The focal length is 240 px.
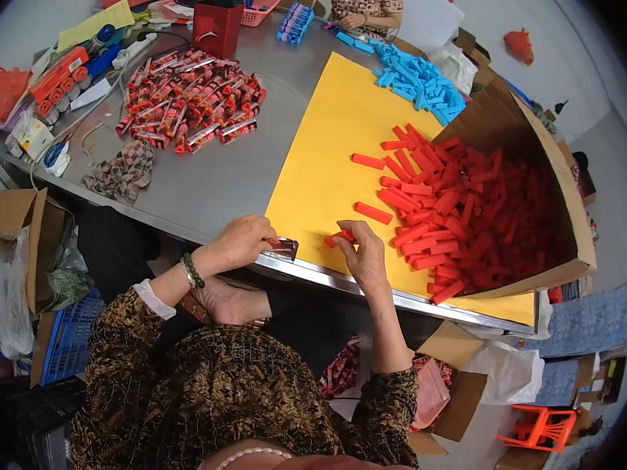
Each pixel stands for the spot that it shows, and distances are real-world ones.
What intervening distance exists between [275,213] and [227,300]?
0.713ft

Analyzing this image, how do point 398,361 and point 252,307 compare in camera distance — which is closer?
point 398,361

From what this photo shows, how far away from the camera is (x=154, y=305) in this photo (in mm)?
258

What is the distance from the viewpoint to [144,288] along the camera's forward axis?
25.9 cm

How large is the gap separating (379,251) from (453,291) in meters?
0.27

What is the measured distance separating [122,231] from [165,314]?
0.18 m

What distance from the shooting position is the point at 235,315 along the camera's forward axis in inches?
18.86

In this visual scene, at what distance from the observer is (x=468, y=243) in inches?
20.47

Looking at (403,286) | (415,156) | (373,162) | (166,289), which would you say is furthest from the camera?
(415,156)

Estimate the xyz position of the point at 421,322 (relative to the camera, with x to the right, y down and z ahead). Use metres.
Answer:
(0.664, 0.522, 1.295)

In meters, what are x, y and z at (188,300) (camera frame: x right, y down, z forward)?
(-0.297, 0.158, 0.510)

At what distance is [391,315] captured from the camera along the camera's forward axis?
357 millimetres

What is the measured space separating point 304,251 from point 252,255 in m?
0.12

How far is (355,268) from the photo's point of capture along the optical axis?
36.5 cm

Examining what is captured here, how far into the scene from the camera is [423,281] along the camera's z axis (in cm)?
50.0

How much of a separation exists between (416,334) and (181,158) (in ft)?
4.42

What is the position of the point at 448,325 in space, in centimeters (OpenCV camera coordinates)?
(49.4, 32.0, 73.1)

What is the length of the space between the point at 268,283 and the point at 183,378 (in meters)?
0.30

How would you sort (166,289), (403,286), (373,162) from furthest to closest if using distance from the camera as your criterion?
(373,162), (403,286), (166,289)

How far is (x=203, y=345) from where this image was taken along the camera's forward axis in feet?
1.03

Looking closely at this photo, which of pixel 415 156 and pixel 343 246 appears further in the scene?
pixel 415 156

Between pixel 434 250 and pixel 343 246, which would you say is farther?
pixel 434 250

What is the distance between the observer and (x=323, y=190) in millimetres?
499
